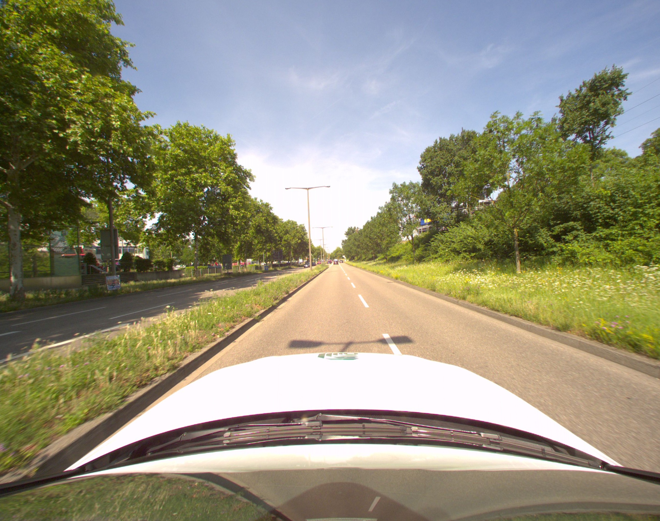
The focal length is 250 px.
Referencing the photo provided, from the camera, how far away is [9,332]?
6.45m

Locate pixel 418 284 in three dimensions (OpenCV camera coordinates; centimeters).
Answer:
(435, 129, 1278)

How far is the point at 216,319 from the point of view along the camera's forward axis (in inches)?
199

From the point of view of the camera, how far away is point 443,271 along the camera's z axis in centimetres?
1773

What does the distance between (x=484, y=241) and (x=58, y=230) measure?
1093 inches

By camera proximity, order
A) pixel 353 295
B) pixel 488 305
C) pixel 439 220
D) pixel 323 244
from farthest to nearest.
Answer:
1. pixel 323 244
2. pixel 439 220
3. pixel 353 295
4. pixel 488 305

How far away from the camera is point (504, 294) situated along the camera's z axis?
7.00 meters

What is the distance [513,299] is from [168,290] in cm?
1977

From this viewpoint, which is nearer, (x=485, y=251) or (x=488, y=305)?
(x=488, y=305)

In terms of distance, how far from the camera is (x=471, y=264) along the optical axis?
57.1 ft

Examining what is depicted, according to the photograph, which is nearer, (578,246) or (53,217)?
(578,246)

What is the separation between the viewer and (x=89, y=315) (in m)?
8.31

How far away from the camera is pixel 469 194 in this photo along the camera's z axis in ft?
44.1

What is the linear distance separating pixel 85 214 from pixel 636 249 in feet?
84.2

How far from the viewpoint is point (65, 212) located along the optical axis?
13.4 metres

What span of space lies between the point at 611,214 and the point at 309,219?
77.8ft

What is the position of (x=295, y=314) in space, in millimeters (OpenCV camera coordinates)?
(-1138, 1565, 7129)

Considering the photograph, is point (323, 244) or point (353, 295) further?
point (323, 244)

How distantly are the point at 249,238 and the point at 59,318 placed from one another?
31.4 m

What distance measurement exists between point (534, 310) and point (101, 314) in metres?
12.6

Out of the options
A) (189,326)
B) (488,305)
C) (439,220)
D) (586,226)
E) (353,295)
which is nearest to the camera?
(189,326)

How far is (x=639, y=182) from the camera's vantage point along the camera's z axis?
38.2ft

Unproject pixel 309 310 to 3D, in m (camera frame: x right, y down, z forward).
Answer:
(-0.78, 1.56, 7.57)
